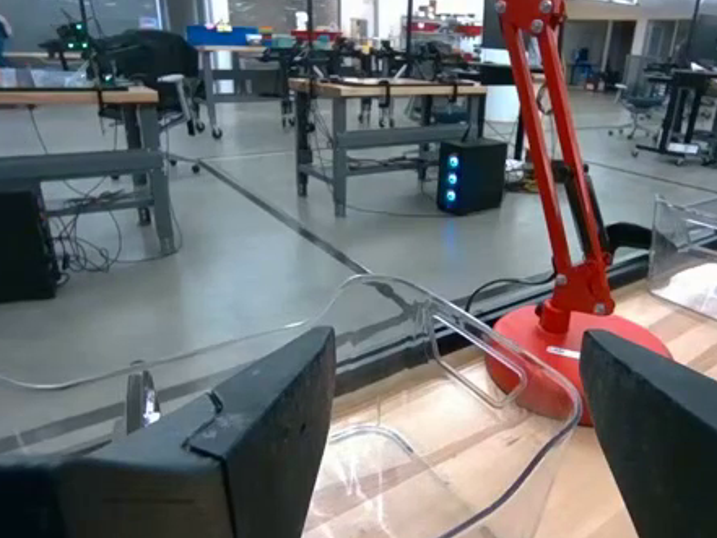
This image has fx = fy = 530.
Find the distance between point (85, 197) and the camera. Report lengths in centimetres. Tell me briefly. I'd estimate 304.2 centimeters.
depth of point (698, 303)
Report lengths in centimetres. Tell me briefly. Roughly 51.4 centimeters from the viewpoint.
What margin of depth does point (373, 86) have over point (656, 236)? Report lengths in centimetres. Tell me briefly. 247.3 centimeters, approximately.
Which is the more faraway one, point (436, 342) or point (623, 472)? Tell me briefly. Point (436, 342) is the farther one.
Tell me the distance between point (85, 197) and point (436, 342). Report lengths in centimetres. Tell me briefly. Around 306.4 centimeters.
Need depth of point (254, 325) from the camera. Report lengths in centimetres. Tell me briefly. 227.0 centimeters or so.
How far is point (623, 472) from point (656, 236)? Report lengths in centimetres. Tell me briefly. It comes to 51.8 centimeters.
